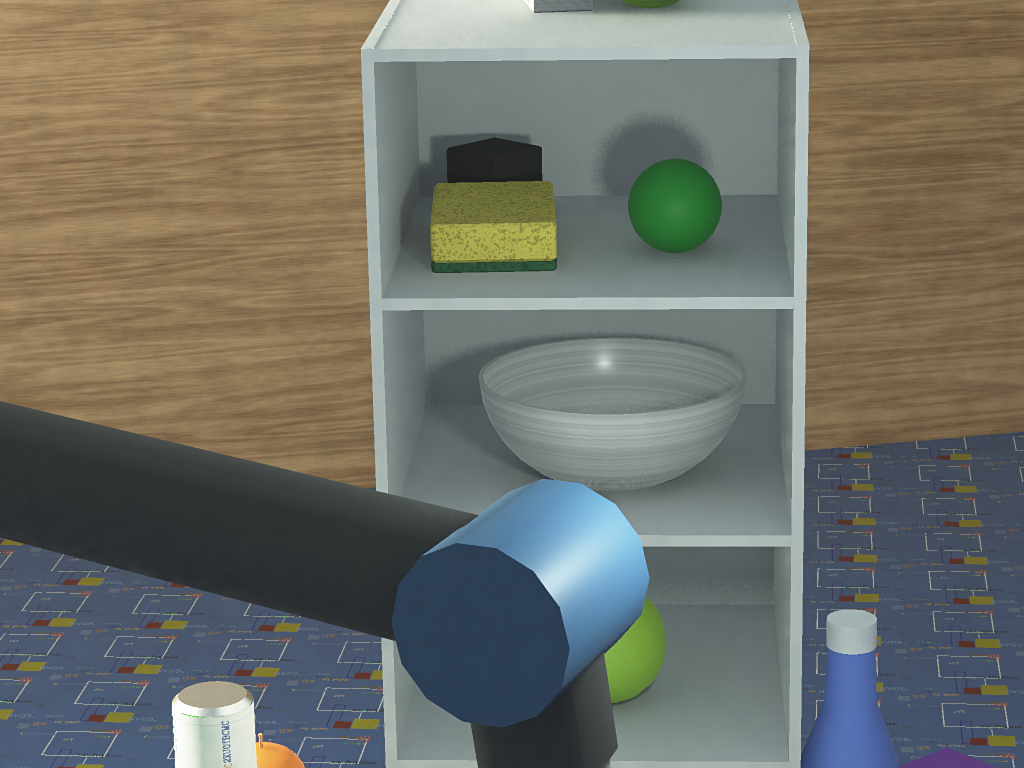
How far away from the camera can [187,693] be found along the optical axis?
1.840 m

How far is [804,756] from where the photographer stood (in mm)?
1706

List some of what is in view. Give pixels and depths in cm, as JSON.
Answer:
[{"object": "ball", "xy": [674, 205], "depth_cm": 166.5}]

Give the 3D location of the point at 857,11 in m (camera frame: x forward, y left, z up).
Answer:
(5.042, -0.621, 0.670)

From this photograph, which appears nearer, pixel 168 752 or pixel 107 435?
pixel 107 435

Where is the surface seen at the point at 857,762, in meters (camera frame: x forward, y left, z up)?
(1.682, -0.207, -0.227)

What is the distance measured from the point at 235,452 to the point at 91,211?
1.682 feet

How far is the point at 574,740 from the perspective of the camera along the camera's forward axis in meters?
1.157

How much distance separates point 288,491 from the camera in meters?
1.192

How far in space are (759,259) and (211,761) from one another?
49.1 centimetres

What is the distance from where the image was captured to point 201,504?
1198 millimetres

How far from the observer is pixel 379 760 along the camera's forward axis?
13.011 feet

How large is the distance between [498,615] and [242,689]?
748 mm

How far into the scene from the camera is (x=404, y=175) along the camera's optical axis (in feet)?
5.733

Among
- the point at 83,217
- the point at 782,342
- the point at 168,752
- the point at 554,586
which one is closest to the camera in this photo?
the point at 554,586

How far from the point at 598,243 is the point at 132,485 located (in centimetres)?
57.1

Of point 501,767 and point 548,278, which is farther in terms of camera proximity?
point 548,278

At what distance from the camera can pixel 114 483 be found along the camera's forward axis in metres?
1.216
